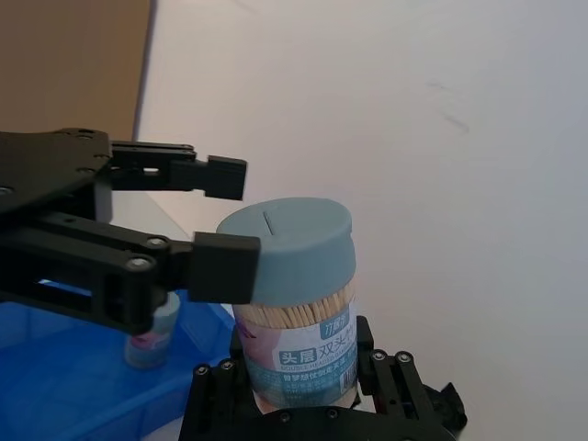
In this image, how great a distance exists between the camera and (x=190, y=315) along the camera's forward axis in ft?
1.49

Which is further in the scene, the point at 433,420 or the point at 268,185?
the point at 268,185

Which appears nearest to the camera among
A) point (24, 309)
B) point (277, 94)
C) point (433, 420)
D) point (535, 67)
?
point (433, 420)

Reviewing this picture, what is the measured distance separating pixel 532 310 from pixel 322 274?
11.84 inches

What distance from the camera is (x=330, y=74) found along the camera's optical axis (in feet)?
1.41

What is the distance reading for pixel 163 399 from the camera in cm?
32.1

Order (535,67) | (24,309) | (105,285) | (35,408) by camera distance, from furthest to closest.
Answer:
1. (24,309)
2. (35,408)
3. (535,67)
4. (105,285)

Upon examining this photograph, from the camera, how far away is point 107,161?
0.13 metres

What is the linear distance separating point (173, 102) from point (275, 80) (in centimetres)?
25.3

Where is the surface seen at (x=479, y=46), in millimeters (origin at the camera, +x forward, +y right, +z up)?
(320, 167, 156)

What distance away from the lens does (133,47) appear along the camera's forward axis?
2.143ft

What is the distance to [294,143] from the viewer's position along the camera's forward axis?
477mm

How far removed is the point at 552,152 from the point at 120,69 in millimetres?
676

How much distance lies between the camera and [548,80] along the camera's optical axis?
291 millimetres

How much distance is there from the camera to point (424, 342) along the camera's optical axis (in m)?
0.39

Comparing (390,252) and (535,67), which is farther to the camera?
(390,252)

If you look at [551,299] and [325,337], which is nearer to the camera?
[325,337]

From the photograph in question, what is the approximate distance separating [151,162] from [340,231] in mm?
101

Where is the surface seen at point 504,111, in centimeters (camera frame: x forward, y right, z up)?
(31.4, 18.6, 9.6)

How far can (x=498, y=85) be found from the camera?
12.38 inches

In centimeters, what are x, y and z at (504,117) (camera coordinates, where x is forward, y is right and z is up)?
(31.4, 18.6, 9.1)

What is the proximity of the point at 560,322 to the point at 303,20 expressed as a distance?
42.1 centimetres

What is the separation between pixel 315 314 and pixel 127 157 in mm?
111
